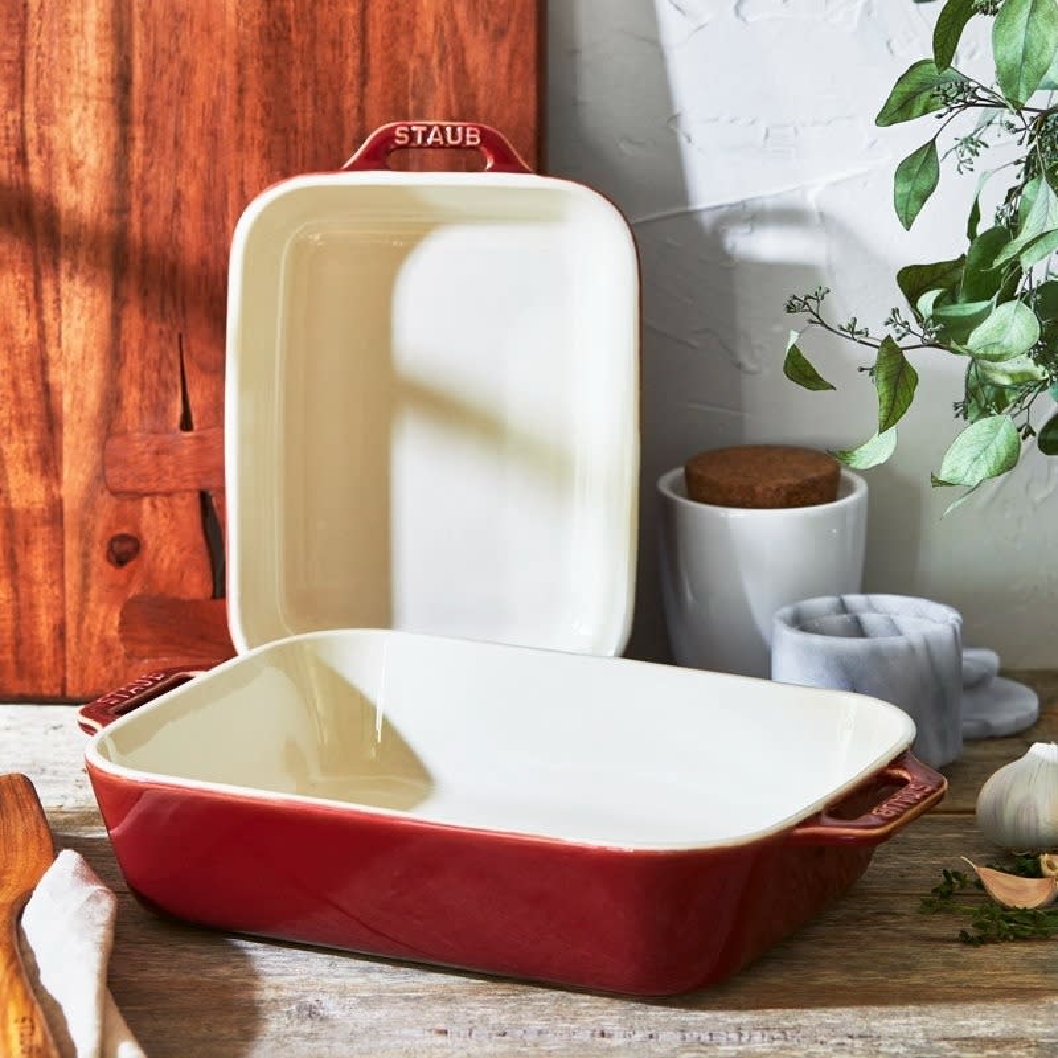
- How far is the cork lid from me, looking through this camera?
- 1168 mm
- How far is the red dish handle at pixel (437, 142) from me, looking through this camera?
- 1133 mm
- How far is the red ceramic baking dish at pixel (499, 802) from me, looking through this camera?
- 1064 mm
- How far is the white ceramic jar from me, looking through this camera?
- 1159 mm
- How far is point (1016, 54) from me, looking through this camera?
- 863 mm
